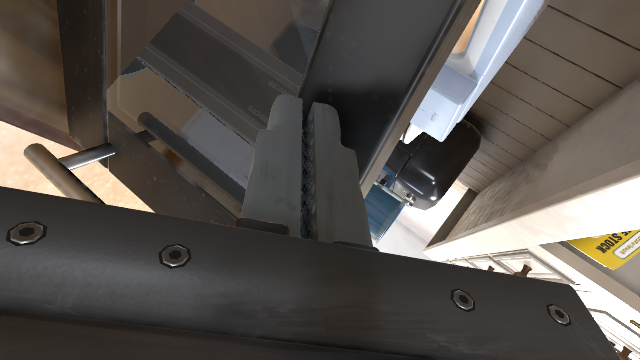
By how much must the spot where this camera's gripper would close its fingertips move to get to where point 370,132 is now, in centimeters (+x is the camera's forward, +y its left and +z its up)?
(-0.7, -2.7, -0.5)

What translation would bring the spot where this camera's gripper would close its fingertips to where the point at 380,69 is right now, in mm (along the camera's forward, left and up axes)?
(-19, -29, 15)

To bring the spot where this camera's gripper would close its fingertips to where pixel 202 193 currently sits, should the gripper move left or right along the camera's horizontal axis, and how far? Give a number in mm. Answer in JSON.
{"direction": "left", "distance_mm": 62}

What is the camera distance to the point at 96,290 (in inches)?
1.98

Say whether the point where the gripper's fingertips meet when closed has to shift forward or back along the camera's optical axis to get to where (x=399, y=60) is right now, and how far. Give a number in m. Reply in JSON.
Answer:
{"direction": "back", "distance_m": 0.024}

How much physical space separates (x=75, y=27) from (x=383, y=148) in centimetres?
20.4

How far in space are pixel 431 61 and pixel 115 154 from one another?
225mm

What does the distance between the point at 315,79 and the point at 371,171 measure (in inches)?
1.74

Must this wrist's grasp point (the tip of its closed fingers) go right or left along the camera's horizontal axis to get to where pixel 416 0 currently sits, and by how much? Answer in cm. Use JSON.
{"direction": "right", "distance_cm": 3.8}

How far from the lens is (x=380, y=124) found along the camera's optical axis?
14.0 centimetres

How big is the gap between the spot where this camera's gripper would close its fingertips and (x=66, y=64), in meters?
0.194

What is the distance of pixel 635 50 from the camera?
570mm

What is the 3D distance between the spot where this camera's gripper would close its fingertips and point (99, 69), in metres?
0.155

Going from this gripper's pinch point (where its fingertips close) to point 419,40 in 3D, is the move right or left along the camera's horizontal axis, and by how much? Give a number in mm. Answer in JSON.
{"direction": "right", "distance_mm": 40}

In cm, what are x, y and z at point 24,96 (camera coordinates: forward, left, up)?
(25.8, 20.5, 5.8)

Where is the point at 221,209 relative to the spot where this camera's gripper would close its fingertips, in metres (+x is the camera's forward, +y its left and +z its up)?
(0.066, 0.050, -0.041)

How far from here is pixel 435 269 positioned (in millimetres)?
72

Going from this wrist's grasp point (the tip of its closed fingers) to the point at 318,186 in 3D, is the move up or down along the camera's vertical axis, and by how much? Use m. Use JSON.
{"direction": "down", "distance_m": 0.026}

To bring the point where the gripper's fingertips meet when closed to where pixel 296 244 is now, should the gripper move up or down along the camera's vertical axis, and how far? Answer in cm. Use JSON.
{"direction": "down", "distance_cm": 3.5}

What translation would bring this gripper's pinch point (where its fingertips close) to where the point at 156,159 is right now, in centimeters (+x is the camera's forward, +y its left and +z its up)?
(8.2, 9.5, -1.1)
